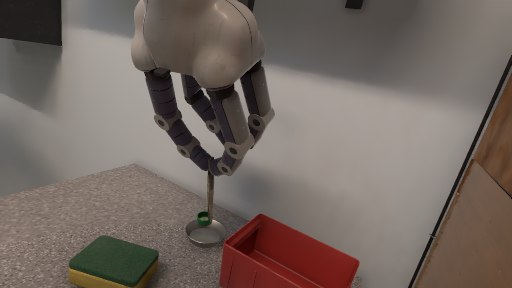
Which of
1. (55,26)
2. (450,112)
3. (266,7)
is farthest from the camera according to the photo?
(55,26)

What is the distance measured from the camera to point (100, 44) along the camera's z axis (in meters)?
0.719

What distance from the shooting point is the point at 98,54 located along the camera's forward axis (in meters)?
0.730

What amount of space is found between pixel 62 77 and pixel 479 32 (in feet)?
3.314

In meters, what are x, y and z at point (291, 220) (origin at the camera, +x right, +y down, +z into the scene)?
(0.069, 0.148, 0.523)

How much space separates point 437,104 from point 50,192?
2.261 feet

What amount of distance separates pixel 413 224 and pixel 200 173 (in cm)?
42.5

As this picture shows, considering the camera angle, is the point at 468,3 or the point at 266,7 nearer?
the point at 468,3

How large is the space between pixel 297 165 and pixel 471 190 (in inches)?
10.41

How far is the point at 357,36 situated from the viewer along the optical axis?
0.415 metres

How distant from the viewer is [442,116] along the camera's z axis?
1.244ft

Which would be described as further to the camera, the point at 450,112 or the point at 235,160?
the point at 450,112

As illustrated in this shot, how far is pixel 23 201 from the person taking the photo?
0.488m

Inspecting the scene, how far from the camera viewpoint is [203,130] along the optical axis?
1.950ft

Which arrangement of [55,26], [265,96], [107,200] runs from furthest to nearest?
[55,26], [107,200], [265,96]

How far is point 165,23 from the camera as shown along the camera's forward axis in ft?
0.806

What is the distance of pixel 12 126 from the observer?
1065 millimetres

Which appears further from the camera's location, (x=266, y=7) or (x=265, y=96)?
(x=266, y=7)

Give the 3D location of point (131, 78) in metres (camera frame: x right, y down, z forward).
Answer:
(-0.313, -0.165, 0.681)

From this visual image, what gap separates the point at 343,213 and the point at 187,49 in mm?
370

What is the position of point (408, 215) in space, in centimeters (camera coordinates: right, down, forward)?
(23.7, 11.1, 42.1)

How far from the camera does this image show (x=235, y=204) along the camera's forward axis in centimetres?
58.4

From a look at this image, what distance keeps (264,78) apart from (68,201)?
0.449 metres
